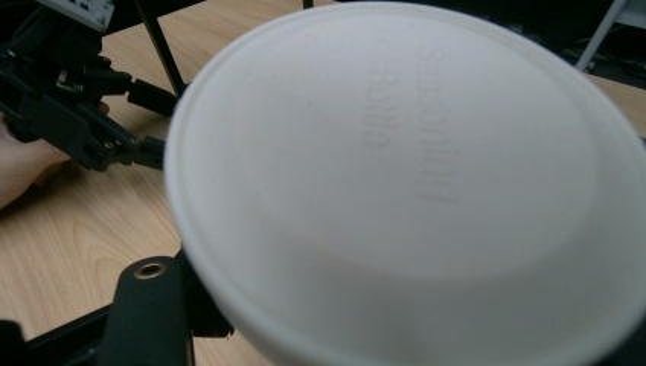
* **the spot at pixel 89,51 z-depth:** 24.1 centimetres
* **the spot at pixel 26,304 z-depth:** 20.7 centimetres
* **line length the spot at pixel 32,159 to the spot at pixel 89,51:** 9.0 centimetres
* **farther object (the spot at pixel 32,159 | the spot at pixel 204,22):** The spot at pixel 204,22
* **range the spot at pixel 159,131 to the spot at pixel 543,28:** 199.1 centimetres
